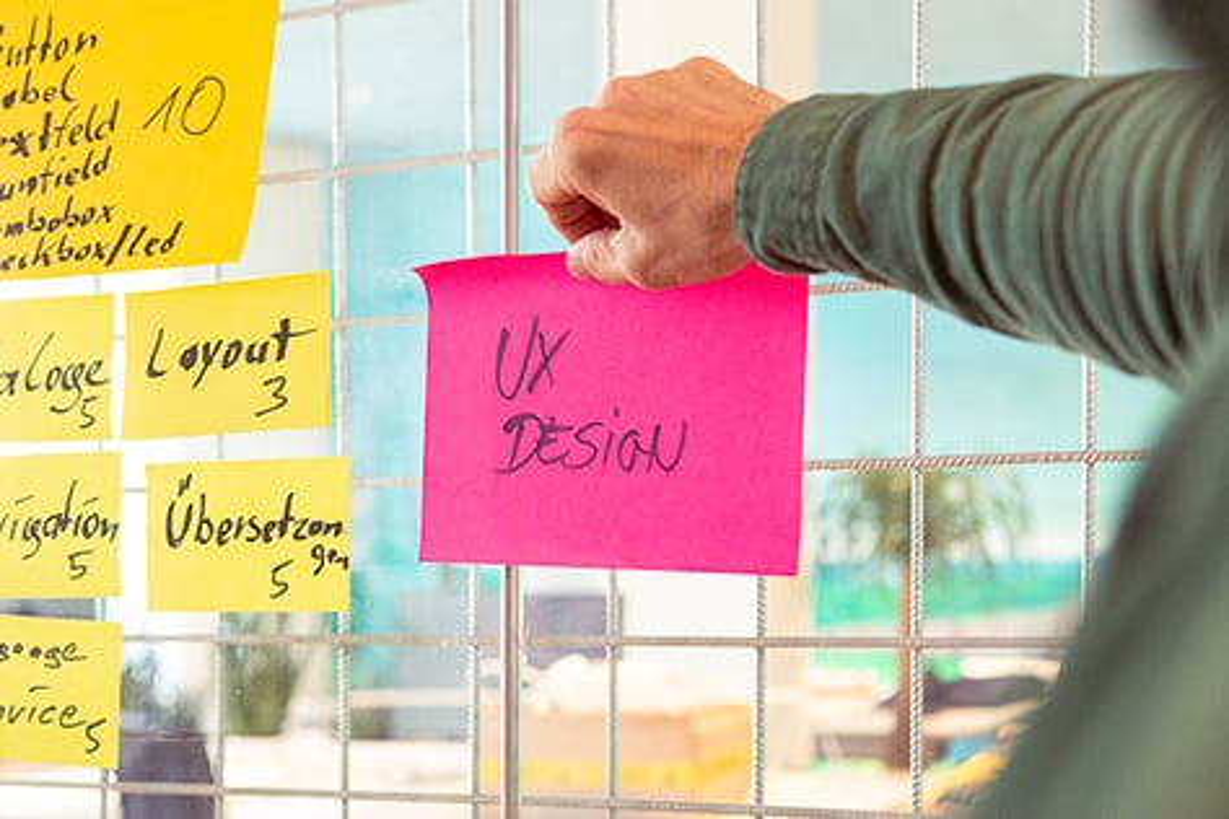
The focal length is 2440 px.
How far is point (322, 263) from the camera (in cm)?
94.4
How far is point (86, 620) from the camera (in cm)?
97.0
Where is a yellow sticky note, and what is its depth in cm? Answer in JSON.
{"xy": [229, 358], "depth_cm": 93.2}
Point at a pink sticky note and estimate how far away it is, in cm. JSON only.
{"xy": [613, 421], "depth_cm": 81.1}
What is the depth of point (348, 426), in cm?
93.8
